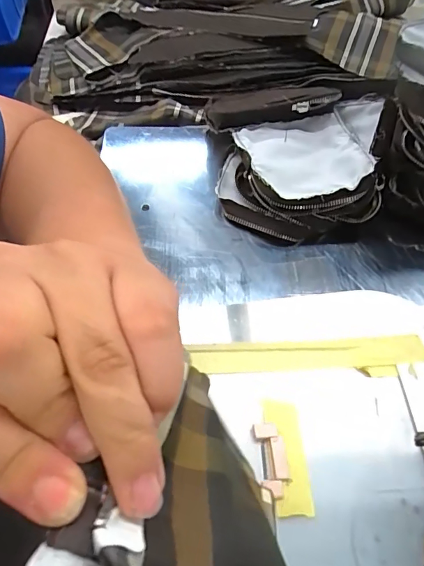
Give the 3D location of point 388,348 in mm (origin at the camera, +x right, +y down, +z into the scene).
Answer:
(144, 52, 342)

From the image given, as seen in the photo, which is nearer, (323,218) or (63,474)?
(63,474)

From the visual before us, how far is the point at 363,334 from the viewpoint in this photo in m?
0.35

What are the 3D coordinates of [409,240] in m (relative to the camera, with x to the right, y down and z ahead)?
(0.207, -0.046, 0.435)

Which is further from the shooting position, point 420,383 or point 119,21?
point 119,21

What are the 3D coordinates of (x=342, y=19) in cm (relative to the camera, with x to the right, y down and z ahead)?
(17.5, -35.6, 53.6)

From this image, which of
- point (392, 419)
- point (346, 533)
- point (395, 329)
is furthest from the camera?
point (395, 329)

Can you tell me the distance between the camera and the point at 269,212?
39.1 centimetres

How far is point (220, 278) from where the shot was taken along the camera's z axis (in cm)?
36.6

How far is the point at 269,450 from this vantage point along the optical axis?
0.975 ft

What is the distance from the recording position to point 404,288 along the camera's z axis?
374 mm

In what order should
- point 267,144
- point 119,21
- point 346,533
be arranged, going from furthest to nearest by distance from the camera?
1. point 119,21
2. point 267,144
3. point 346,533

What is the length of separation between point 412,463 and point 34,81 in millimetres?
599

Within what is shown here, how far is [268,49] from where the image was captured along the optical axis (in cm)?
50.9

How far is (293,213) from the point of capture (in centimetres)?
37.7

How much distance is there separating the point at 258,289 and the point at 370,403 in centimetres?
12.5

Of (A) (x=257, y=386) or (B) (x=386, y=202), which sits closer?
(A) (x=257, y=386)

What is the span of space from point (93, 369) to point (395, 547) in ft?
0.85

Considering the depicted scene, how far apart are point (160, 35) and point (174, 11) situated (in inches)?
3.09

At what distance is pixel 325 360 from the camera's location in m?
0.34

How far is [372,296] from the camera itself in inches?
14.45

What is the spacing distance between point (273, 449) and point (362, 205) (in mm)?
226

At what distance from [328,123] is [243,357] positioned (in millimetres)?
266
